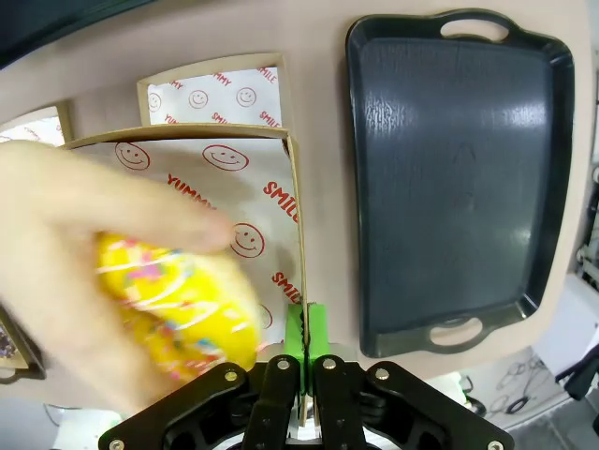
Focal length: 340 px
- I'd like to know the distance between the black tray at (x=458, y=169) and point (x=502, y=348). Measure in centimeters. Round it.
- It comes to 34 centimeters.
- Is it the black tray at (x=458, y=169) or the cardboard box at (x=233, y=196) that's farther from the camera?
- Probably the black tray.
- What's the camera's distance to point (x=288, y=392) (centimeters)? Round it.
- 9 centimeters from the camera.
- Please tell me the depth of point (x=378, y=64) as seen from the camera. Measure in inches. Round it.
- Roughly 11 inches.
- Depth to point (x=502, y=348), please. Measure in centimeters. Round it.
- Depth: 48 centimeters.
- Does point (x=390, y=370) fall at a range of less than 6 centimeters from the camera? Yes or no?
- No.
